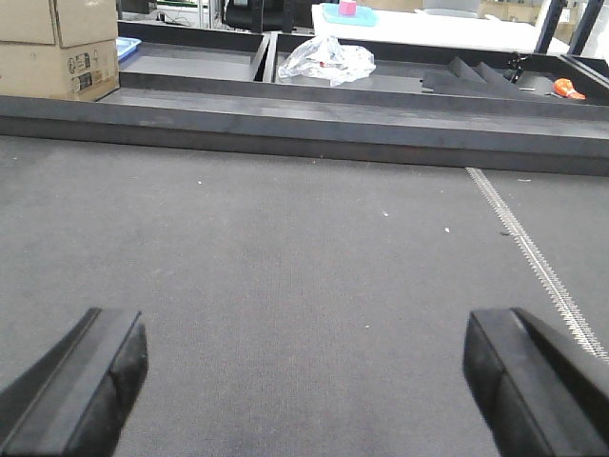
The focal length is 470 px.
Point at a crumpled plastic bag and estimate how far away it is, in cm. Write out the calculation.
Position in the image: (328, 59)
Edges: (289, 55), (375, 67)
Span in the image = sqrt((375 - 289)^2 + (67 - 55)^2) = 87 px
True span: about 30.8 cm
Depth = focal length * true span / span in the image = 470 * 30.8 / 87 = 166.4 cm
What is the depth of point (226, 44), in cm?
183.0
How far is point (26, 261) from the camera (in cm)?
59.2
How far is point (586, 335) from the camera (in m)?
0.56
